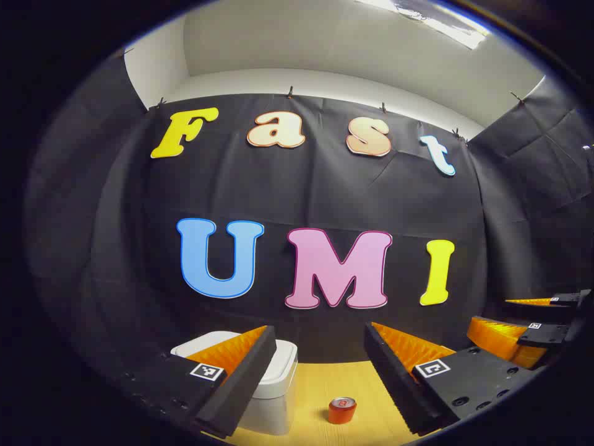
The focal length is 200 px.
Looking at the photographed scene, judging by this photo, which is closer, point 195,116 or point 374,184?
point 374,184

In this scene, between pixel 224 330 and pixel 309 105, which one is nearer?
pixel 224 330

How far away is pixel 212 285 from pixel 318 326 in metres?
0.42

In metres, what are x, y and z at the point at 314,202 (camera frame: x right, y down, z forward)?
(0.057, -0.081, 0.670)

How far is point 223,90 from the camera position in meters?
0.93

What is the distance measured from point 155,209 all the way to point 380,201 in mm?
915

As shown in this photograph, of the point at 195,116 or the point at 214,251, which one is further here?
the point at 195,116

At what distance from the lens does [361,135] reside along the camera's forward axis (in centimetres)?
70.7

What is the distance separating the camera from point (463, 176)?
2.128ft

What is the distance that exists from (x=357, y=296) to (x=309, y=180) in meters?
0.49

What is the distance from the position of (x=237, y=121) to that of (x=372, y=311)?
1025 mm

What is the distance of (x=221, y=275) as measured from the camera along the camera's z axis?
650 millimetres

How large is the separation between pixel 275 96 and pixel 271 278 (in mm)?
888

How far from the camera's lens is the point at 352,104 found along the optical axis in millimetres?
736

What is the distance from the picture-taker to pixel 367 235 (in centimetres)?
63.8

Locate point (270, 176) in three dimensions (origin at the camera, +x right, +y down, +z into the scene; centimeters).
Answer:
(-9.7, -18.8, 69.3)

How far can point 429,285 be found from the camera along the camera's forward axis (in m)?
0.60

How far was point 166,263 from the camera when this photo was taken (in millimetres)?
665

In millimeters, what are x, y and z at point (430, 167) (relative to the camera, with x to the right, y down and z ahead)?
(551, -273, 660)

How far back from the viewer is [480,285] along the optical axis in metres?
0.56

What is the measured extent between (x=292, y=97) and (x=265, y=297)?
0.96 meters
